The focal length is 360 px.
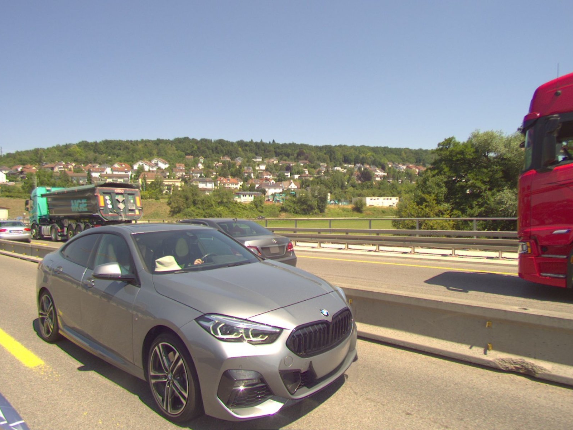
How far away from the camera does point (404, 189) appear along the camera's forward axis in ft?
152

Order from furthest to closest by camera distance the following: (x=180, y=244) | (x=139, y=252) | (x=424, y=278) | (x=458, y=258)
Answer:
1. (x=458, y=258)
2. (x=424, y=278)
3. (x=139, y=252)
4. (x=180, y=244)

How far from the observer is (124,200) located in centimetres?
1904

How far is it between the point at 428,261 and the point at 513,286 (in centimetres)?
413

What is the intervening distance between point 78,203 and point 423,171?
45.0 metres

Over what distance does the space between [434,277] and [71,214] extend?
66.2ft

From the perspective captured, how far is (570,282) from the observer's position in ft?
19.9

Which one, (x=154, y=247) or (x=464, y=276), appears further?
(x=464, y=276)

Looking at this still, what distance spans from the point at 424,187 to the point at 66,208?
39.4 m

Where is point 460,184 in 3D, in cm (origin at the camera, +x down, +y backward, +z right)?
(-383, -4668, 2221)

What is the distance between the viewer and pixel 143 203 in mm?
20035

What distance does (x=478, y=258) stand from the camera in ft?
37.3

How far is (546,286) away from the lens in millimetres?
7337

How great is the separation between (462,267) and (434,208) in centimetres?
3591

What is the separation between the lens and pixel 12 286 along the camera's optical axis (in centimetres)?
769

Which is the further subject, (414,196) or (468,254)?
(414,196)

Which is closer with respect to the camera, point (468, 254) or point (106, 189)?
point (468, 254)

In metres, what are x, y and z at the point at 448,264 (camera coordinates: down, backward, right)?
(1.43, -10.91, 4.84)

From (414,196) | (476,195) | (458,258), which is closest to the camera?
(458,258)

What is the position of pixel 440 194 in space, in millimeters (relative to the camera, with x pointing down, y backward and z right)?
(-2449, -45263, 19114)

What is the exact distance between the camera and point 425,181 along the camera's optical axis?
4708cm

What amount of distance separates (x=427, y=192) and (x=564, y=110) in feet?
136

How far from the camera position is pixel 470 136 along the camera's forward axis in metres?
50.1
